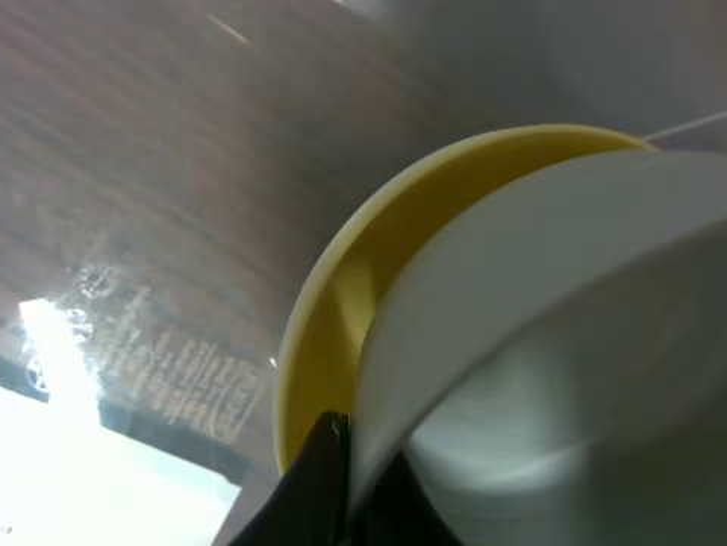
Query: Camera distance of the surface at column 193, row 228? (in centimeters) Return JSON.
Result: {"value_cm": 14.2}
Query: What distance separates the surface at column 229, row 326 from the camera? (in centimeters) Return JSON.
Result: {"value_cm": 14.8}
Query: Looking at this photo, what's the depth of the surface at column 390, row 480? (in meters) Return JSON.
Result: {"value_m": 0.071}
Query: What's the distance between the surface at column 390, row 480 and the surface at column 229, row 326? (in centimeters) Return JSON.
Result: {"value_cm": 9.0}
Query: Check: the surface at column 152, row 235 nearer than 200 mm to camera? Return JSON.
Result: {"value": true}
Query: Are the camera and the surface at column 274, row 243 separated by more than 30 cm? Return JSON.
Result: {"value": false}
